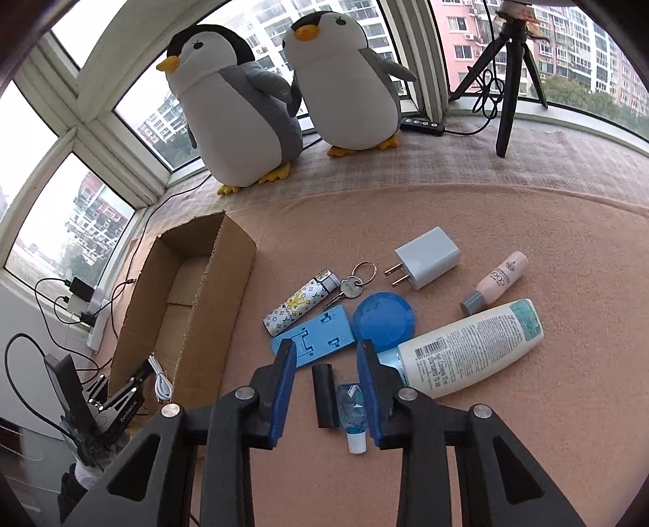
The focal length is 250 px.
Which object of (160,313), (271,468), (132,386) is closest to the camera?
(271,468)

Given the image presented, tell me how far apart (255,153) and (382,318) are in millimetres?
295

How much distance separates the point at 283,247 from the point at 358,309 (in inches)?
5.01

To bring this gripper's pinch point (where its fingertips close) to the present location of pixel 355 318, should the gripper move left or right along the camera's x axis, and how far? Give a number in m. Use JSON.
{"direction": "right", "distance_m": 0.023}

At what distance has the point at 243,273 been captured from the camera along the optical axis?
10.54 inches

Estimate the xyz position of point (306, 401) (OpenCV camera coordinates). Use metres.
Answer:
(-0.016, 0.101, 0.195)

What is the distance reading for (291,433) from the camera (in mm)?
185

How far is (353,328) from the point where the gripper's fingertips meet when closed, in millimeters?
72

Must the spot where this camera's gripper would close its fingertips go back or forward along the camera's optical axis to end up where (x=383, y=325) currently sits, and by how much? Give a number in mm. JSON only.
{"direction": "forward", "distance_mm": 59}

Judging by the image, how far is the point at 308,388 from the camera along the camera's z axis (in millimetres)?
200

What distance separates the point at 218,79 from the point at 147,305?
12.99 inches

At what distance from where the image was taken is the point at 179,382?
0.174 meters

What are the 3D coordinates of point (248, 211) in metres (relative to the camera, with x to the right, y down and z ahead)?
(-0.114, -0.104, 0.348)

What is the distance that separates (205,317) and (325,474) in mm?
173

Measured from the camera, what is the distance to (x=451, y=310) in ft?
0.606

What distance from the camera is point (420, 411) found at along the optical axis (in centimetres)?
6.7

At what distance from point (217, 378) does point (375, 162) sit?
1.043ft

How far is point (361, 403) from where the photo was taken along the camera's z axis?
0.166 meters

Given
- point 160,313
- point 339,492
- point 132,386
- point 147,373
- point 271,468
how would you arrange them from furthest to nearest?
point 160,313 > point 147,373 > point 132,386 > point 271,468 > point 339,492

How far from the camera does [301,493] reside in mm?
155

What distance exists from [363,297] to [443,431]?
0.166 meters

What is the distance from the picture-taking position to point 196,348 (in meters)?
0.199

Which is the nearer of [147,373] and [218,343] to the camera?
[218,343]

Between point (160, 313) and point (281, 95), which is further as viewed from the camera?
point (160, 313)

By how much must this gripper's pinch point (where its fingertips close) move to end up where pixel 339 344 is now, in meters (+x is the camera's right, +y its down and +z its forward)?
(0.010, 0.015, 0.072)

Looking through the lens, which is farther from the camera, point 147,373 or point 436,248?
point 147,373

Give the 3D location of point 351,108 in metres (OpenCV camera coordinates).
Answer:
(0.031, -0.214, 0.255)
